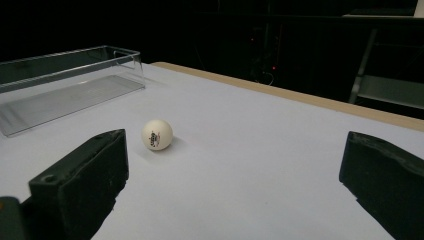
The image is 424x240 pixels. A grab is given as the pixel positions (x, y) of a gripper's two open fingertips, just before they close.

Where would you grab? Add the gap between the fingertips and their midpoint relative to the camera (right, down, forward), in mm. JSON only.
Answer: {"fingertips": [[136, 145], [180, 143]], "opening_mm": 58, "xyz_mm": [-70, 33, 286]}

